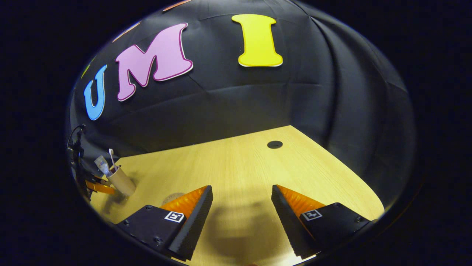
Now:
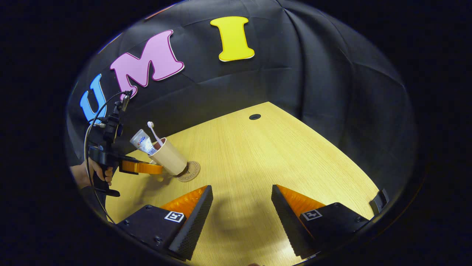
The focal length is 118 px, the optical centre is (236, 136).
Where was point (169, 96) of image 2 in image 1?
[171, 103]
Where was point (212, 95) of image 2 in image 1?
[224, 108]
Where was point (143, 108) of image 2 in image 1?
[140, 112]
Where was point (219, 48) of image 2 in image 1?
[240, 49]
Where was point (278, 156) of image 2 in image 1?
hidden
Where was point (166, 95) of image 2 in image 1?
[167, 101]
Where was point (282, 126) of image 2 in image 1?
[312, 163]
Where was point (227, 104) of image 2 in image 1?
[241, 122]
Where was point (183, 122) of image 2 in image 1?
[184, 137]
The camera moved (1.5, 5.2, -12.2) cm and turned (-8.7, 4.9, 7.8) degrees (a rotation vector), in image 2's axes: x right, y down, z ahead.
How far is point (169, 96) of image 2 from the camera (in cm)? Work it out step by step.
Match in image 1: (171, 103)
Lens distortion: too large to triangulate
Depth ≈ 45.0 cm
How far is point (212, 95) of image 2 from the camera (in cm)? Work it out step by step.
Match in image 1: (224, 108)
Lens distortion: too large to triangulate
Depth ≈ 51.2 cm
